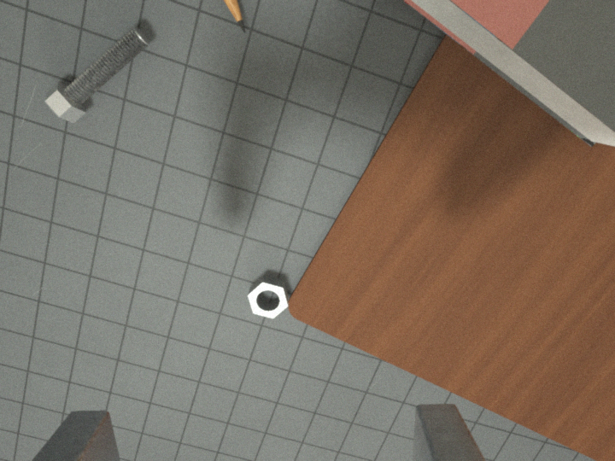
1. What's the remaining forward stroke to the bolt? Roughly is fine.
In the pointing direction, the distance still to close between the jaws and the bolt is 92 mm.
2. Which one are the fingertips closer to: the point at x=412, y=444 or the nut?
The fingertips lie closer to one of the point at x=412, y=444 and the nut: the nut.
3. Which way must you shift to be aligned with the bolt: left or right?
In this image, the bolt sits on the gripper's left.
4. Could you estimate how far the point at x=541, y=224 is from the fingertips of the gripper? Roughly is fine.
The Euclidean distance from the gripper fingertips to the point at x=541, y=224 is 153 mm.
